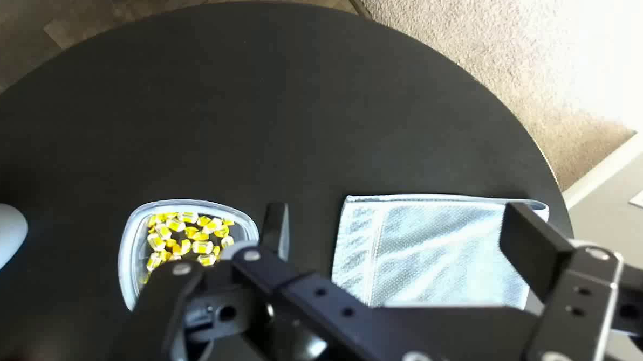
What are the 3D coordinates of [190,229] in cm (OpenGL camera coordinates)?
(-17.9, -6.8, -54.2)

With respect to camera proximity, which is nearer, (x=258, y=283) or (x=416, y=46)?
(x=258, y=283)

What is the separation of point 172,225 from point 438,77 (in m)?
0.420

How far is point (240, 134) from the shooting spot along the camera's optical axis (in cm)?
53.7

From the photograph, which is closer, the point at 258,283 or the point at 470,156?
the point at 258,283

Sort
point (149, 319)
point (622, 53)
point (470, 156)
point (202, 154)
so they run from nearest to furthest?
point (149, 319) < point (202, 154) < point (470, 156) < point (622, 53)

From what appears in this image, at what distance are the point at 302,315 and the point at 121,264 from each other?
0.487 metres

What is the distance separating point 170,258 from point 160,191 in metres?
0.094

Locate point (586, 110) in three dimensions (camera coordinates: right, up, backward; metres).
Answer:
(0.951, 0.253, -1.420)

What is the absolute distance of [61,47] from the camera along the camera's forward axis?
115.1cm

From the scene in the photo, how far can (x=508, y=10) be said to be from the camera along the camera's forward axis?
129.9 centimetres

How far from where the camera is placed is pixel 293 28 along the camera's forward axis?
51.6 cm

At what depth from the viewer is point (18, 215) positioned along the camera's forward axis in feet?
1.672

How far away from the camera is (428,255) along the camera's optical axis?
2.030 feet

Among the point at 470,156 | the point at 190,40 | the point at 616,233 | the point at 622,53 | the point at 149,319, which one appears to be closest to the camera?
the point at 149,319

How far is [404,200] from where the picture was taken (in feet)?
1.940

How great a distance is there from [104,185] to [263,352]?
0.501 m

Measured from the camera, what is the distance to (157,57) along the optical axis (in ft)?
1.646

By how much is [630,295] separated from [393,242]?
1.635ft

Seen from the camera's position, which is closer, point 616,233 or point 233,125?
point 233,125

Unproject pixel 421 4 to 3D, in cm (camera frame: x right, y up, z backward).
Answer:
(31.6, 56.1, -125.8)

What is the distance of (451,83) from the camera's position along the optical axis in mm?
563

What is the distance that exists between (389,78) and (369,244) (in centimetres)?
24.4
